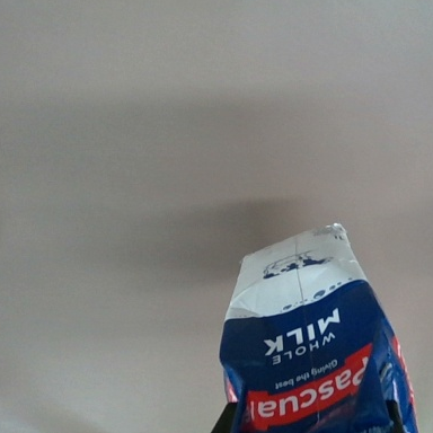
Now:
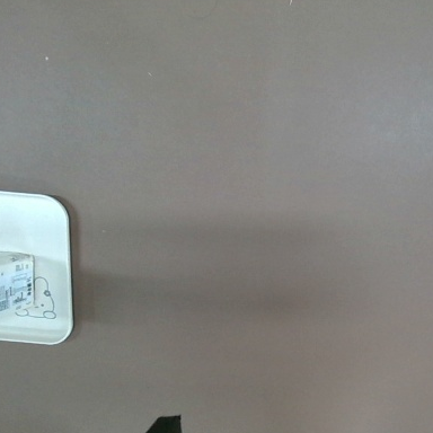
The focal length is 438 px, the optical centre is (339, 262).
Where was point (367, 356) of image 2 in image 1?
[393, 253]
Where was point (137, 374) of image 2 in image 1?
[84, 291]
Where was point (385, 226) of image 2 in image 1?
[425, 59]
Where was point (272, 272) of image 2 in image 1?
[256, 139]
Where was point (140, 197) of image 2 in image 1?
[27, 20]
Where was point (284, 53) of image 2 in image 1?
out of view
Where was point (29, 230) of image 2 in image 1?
out of view
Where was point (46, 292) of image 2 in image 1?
out of view
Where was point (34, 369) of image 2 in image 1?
out of view
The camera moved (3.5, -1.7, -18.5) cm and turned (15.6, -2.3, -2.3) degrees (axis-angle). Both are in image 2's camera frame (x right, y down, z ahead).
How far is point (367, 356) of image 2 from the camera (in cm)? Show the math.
Match in image 1: (393, 253)
Lens distortion: small
Corrected for the turn = (393, 253) rotated by (-15.6, 2.3, 2.3) degrees = (411, 378)
Shift in x = 411 - 367 = 44 px
Pixels from centre = 411 - 339 = 72 px
Depth = (focal length * move right - pixels from centre * move ahead) / shift = (438 * 3.5 - 72 * (-18.5)) / 44 = (1533 - (-1332)) / 44 = 2865 / 44 = 65.1 cm
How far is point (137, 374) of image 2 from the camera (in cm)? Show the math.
Match in image 1: (84, 291)
Lens distortion: small
Corrected for the turn = (84, 291) rotated by (-15.6, 2.3, 2.3) degrees = (91, 403)
Shift in x = 91 - 137 = -46 px
Pixels from centre = 91 - 339 = -248 px
Depth = (focal length * move right - pixels from centre * move ahead) / shift = (438 * 3.5 - (-248) * (-18.5)) / (-46) = (1533 - 4588) / (-46) = -3055 / (-46) = 66.4 cm
